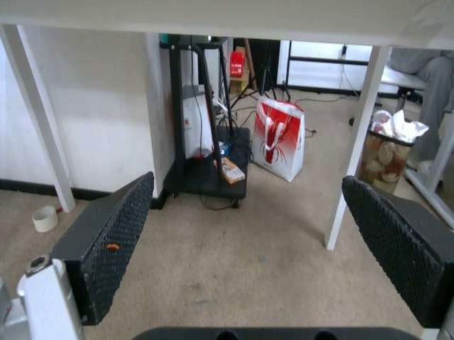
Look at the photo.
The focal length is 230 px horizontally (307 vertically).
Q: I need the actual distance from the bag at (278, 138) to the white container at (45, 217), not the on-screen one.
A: 120.0 centimetres.
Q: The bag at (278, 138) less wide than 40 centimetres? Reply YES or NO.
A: YES.
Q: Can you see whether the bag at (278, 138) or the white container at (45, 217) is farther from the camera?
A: The bag.
